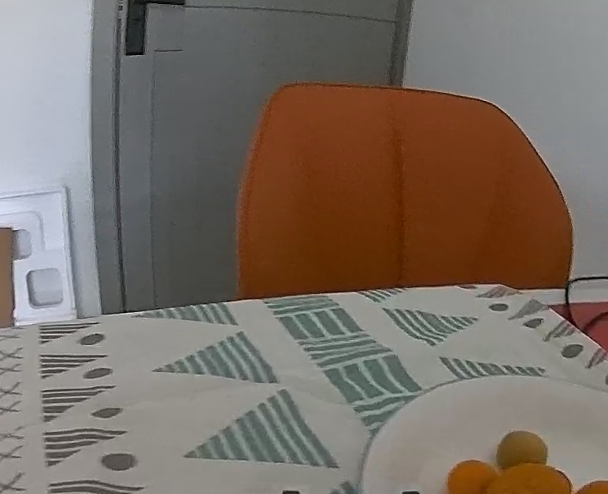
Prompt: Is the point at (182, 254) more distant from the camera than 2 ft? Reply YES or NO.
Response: YES.

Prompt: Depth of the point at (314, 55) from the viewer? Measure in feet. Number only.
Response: 5.3

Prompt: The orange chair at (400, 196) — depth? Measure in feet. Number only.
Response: 2.5

